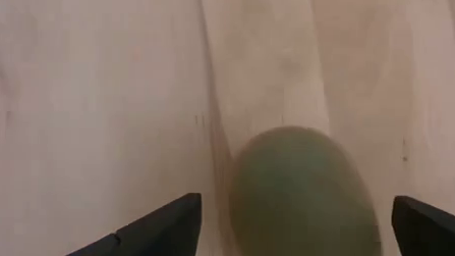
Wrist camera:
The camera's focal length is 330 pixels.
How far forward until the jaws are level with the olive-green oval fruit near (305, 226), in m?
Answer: 0.015 metres.
